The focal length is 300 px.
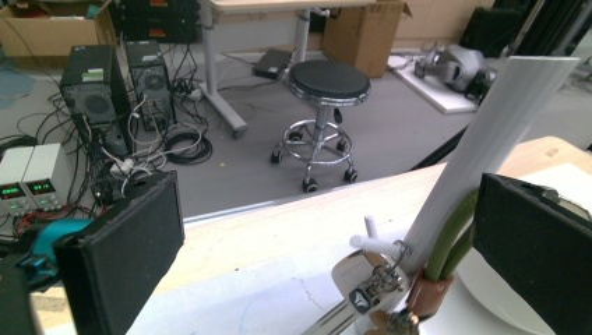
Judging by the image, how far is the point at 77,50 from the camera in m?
1.323

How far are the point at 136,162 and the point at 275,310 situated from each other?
123.0 centimetres

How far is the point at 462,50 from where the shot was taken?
2.071 metres

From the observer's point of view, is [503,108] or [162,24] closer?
[503,108]

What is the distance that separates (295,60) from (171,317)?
1836 millimetres

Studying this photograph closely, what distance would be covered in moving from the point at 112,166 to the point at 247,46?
989 mm

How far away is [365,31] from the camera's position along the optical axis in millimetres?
1999

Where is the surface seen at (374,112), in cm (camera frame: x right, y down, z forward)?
(49.4, -34.7, 190.4)

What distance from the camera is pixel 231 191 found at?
126.8cm

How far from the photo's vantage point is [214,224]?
1.232 feet

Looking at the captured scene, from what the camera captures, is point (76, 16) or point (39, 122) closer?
point (39, 122)

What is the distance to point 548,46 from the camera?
1.105m

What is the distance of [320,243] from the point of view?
35.0 cm

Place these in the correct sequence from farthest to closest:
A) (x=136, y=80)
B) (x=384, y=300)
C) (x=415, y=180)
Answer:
(x=136, y=80), (x=415, y=180), (x=384, y=300)

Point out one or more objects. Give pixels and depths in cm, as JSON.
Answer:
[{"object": "metal clip", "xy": [369, 278], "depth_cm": 20.3}, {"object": "white handle", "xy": [489, 147], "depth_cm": 12.5}]

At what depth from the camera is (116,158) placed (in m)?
1.277

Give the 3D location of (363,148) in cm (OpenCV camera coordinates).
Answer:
(35.4, -10.0, 159.3)

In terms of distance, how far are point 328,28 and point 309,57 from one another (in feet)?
0.867
